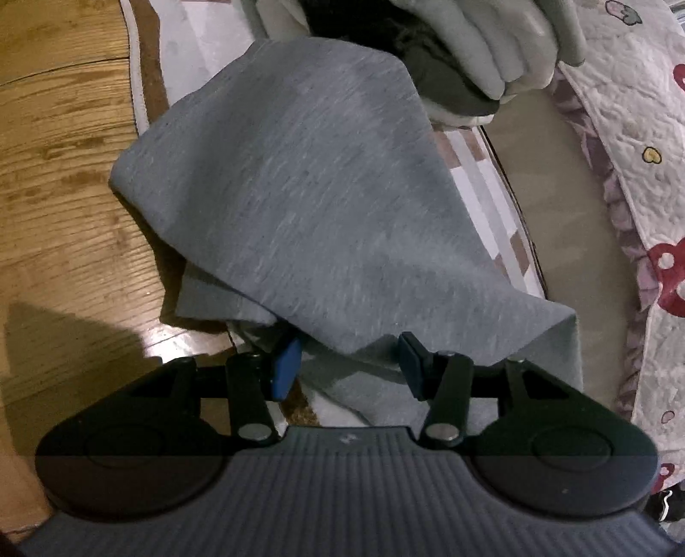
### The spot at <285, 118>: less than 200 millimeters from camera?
yes

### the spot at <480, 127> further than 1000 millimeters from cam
no

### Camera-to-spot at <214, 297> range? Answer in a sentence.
It's 129 millimeters away.

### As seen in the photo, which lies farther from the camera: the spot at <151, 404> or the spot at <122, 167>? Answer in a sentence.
The spot at <122, 167>, it's more distant.

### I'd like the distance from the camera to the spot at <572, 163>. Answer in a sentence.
It's 446 millimeters away.

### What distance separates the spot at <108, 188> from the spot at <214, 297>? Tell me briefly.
Around 86 millimeters, point to point.

